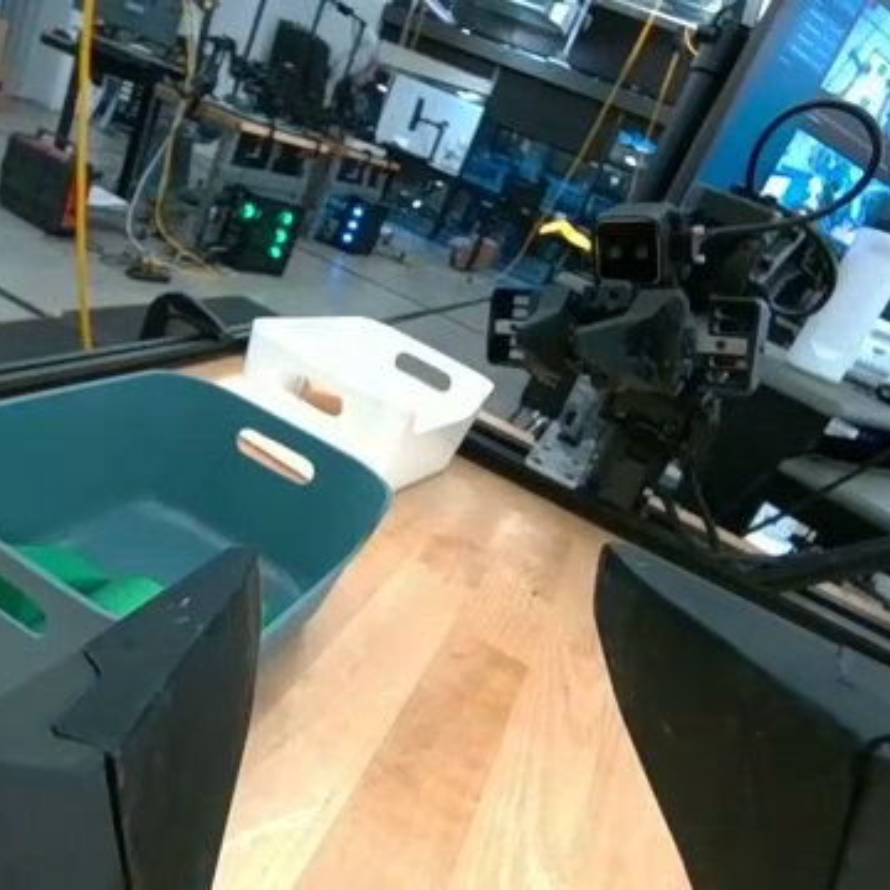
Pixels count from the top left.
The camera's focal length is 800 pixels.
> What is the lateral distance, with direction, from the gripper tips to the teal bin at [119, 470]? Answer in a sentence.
Relative to the jaws, the side-to-side position of the teal bin at [119, 470] is 129 mm left.
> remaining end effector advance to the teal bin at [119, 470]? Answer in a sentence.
The gripper's remaining advance to be level with the teal bin at [119, 470] is 290 mm.
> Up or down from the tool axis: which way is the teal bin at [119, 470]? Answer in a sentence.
To aim directly at the teal bin at [119, 470], the end effector must shift, in its own frame, down.
